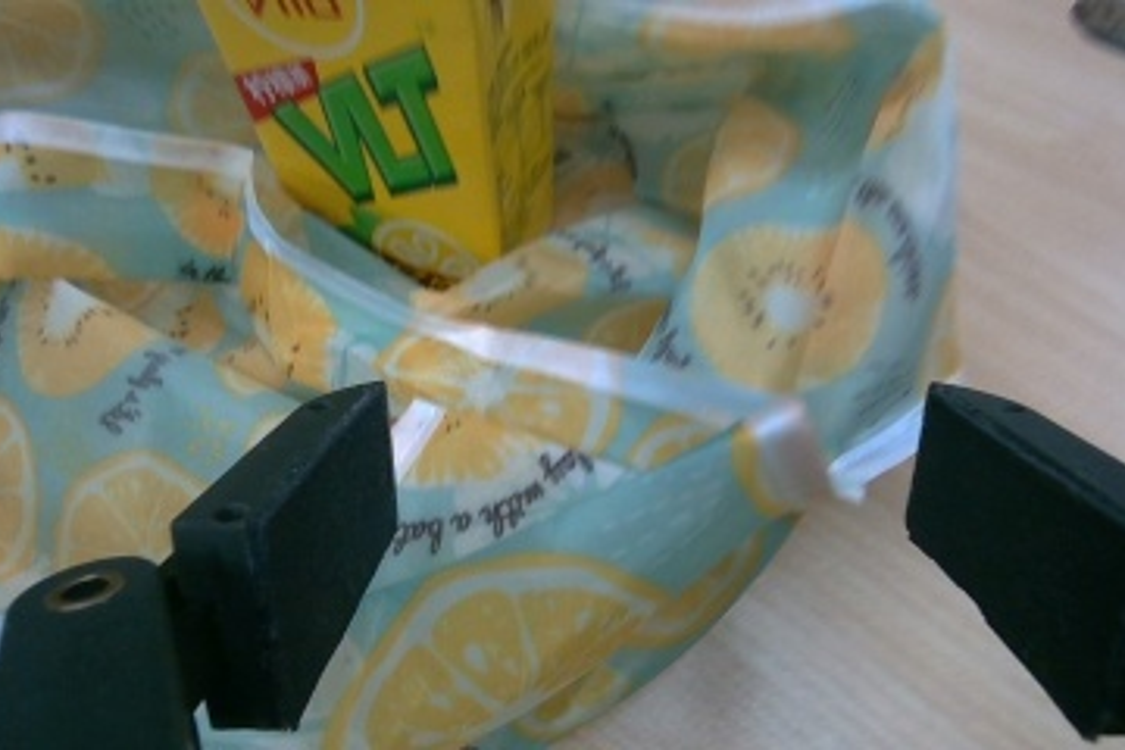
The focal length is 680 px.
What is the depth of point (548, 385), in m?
0.14
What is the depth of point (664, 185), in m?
0.21
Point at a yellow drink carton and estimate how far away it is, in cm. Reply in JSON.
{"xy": [392, 85], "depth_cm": 14.4}
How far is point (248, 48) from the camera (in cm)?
14.5
